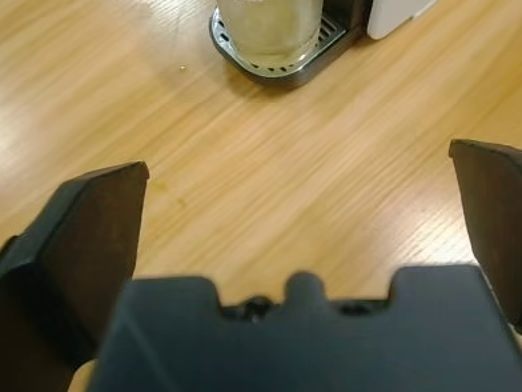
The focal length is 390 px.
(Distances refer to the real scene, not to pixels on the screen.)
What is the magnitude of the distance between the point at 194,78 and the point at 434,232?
20.4 centimetres

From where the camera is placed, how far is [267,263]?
0.828 ft

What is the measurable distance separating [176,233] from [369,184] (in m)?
0.133

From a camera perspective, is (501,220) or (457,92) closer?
(501,220)

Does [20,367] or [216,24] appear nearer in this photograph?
[20,367]

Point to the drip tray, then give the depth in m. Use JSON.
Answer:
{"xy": [288, 78], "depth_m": 0.272}

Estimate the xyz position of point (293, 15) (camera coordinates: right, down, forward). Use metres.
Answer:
(0.019, -0.103, 0.225)

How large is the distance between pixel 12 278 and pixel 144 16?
298mm

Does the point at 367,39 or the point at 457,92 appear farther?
the point at 367,39

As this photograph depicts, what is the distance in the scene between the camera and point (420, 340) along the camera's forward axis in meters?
0.047

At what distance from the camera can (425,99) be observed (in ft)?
0.920

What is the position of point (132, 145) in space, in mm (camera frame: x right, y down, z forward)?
(-90, -35, 287)

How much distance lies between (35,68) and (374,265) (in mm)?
289

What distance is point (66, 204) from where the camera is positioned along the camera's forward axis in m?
0.089

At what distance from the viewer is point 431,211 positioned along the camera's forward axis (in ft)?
0.833

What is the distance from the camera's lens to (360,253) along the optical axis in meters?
0.249

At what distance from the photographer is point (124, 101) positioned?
29.9cm

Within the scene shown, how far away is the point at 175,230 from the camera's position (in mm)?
265
